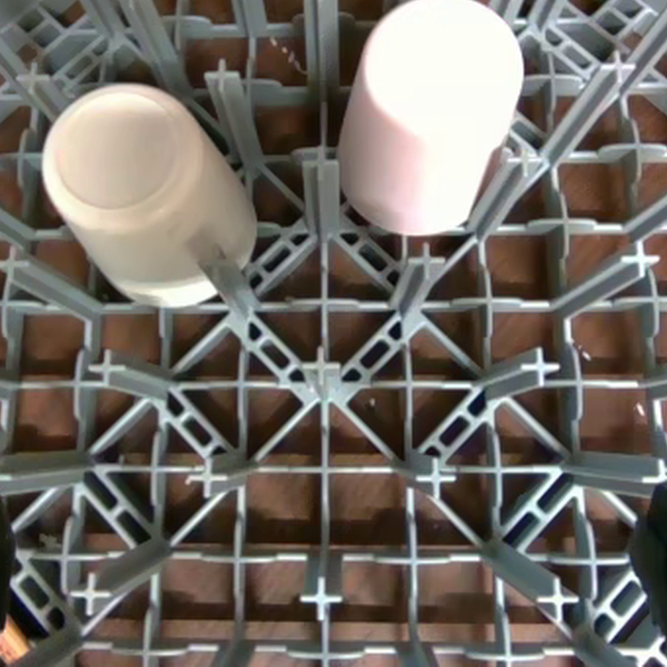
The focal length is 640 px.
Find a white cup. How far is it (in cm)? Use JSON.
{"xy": [153, 185], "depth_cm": 21.8}
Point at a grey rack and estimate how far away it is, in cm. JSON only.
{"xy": [320, 385], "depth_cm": 28.0}
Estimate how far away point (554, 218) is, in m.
0.30
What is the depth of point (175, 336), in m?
0.31
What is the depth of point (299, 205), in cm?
31.8
